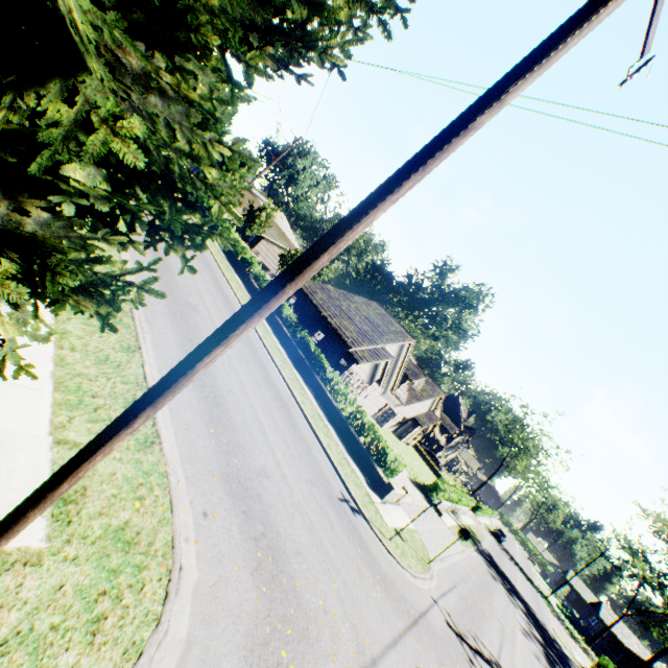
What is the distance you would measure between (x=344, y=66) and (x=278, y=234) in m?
63.3

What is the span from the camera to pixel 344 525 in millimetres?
10852

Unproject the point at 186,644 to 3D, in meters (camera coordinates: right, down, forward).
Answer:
(-1.92, 4.03, 4.34)

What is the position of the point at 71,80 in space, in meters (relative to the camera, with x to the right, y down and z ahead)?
(-1.90, -1.84, 2.42)

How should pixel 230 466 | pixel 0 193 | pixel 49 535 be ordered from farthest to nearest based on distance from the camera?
1. pixel 230 466
2. pixel 49 535
3. pixel 0 193

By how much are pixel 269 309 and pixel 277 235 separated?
63.1 meters

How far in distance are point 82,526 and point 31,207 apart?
12.5 feet

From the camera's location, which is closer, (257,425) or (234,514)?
(234,514)

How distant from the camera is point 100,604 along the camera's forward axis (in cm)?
381

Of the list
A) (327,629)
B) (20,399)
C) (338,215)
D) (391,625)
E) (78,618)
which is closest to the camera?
(78,618)

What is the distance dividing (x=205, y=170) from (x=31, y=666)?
4853 mm

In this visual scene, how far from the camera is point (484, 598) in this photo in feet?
63.2

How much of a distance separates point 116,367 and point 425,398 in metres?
34.8

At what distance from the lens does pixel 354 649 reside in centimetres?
694

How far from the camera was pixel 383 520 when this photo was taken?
14.1 m

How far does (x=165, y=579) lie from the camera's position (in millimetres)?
4625

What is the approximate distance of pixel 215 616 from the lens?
4.95 meters

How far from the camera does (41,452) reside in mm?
4480

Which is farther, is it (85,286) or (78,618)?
(78,618)

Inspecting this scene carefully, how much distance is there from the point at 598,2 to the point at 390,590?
1295cm

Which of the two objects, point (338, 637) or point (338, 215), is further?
point (338, 215)

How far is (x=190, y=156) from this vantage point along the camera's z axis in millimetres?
3152

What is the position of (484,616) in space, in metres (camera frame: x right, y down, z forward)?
(7.51, 14.07, 16.64)
